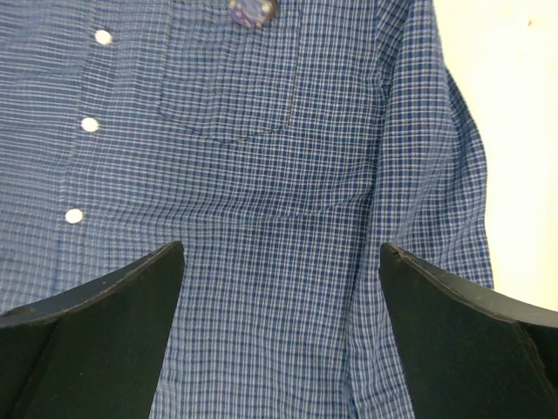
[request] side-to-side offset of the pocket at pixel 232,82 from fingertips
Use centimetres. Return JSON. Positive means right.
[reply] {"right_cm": -4.3}
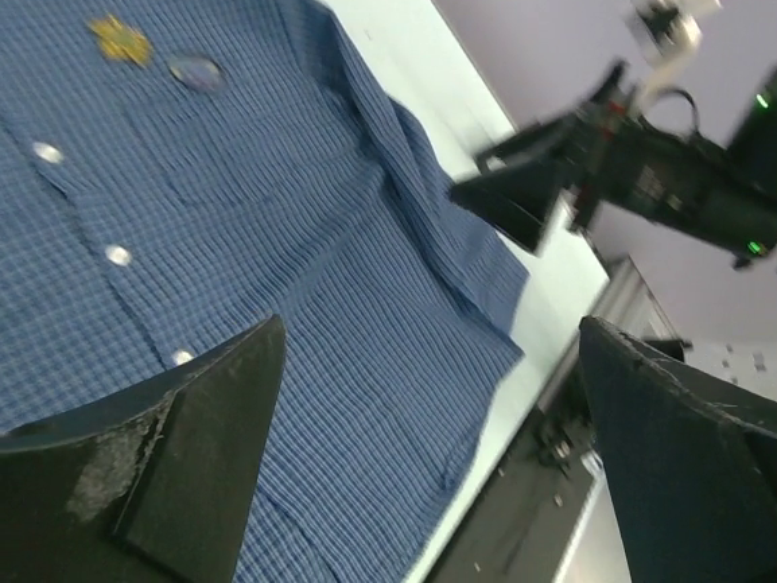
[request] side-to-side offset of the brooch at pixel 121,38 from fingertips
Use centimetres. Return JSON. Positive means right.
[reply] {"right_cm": -25.1}
